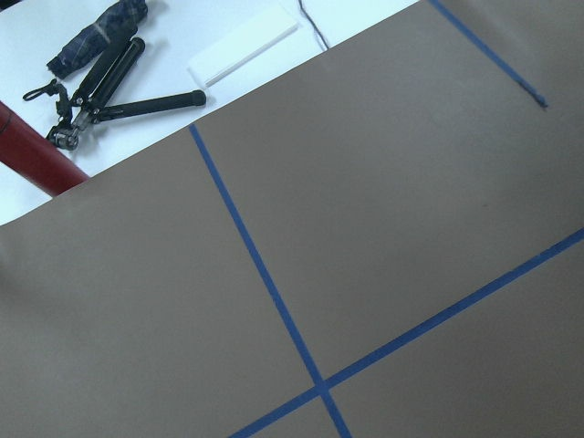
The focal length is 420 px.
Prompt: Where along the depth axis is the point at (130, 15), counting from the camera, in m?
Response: It's roughly 0.857 metres from the lens.

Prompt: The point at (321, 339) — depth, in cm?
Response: I'd say 45.9 centimetres.

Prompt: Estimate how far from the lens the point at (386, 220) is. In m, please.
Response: Approximately 0.503 metres.

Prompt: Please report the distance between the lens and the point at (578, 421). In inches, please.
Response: It's 15.2 inches away.

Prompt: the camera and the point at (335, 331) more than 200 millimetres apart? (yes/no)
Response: yes

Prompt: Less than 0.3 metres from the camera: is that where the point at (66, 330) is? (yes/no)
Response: no

